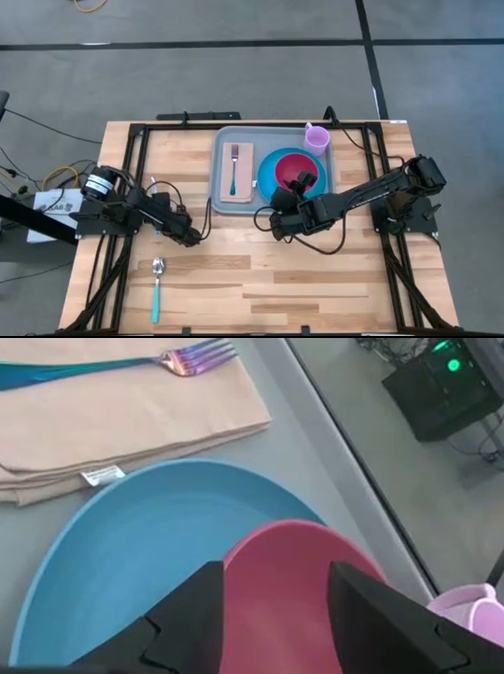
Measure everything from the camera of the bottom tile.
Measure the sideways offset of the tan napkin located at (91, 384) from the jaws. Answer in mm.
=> left by 103
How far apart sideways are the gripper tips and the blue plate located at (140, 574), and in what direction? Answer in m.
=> left by 0.063
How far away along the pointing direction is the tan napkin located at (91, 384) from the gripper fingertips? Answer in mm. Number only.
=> 194
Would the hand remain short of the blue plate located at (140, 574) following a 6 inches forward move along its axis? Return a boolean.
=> false
